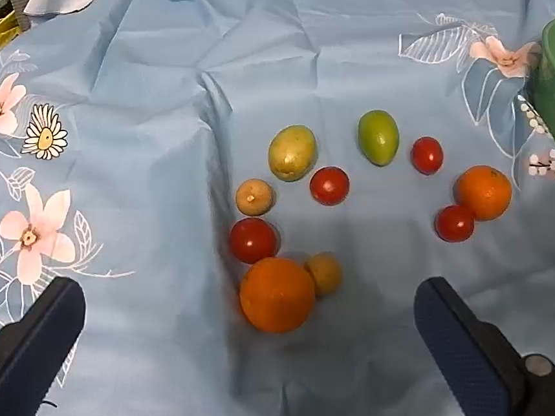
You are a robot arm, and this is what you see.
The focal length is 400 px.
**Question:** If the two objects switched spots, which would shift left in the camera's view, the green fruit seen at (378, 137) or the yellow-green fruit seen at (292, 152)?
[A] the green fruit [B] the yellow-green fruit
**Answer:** [A] the green fruit

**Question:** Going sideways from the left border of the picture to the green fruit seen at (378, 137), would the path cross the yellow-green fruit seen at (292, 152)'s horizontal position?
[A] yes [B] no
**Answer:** [A] yes

